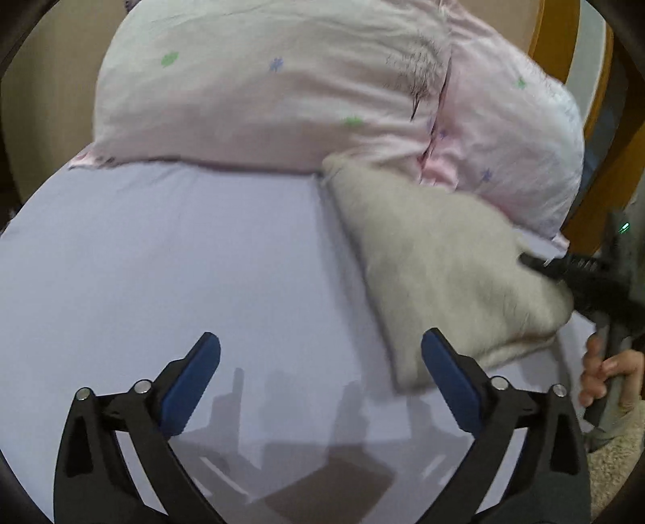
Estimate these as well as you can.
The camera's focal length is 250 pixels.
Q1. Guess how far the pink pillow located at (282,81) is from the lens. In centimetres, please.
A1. around 21.4 centimetres

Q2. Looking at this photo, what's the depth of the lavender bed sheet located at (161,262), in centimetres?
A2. around 17.0 centimetres

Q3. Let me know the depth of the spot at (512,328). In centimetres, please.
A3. around 14.6 centimetres

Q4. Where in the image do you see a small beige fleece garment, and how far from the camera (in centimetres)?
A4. (435,257), 15.2 centimetres

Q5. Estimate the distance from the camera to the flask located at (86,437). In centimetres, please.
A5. not visible

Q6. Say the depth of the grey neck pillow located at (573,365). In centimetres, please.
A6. not found

